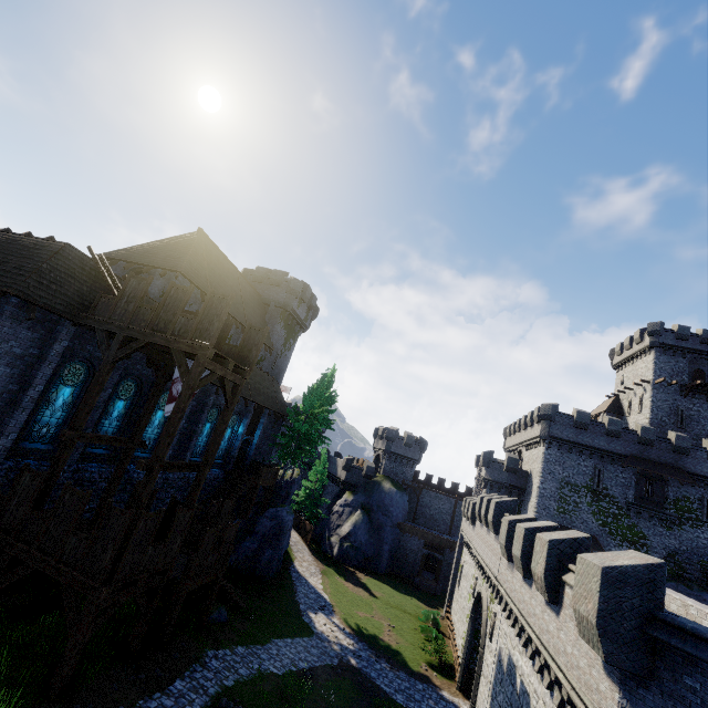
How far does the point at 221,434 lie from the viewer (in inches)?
590

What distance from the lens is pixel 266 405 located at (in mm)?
32375

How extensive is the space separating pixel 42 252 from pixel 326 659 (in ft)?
87.2

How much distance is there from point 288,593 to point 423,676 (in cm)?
1181

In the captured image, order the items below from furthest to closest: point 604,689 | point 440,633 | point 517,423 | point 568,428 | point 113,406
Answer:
point 517,423
point 568,428
point 440,633
point 113,406
point 604,689

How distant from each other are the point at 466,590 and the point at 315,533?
79.4 feet

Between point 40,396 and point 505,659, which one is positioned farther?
point 505,659

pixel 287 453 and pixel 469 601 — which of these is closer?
pixel 469 601

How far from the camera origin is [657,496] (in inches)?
1391

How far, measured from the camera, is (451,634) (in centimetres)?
3000

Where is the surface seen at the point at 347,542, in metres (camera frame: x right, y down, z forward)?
(-0.74, 22.98, 43.12)

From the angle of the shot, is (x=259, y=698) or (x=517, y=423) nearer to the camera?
(x=259, y=698)

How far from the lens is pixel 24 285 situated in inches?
511

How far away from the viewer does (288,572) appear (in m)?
33.8

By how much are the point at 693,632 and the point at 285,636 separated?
2275 cm

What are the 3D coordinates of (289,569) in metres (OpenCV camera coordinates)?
(-6.35, 21.10, 34.72)

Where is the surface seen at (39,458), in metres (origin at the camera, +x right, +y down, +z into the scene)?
(-13.39, 4.45, 15.06)

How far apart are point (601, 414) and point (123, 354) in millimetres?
57496

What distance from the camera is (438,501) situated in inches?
2047

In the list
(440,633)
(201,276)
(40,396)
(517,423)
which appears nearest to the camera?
(40,396)

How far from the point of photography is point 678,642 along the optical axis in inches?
274

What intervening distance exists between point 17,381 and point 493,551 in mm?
24637

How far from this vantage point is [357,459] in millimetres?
61781
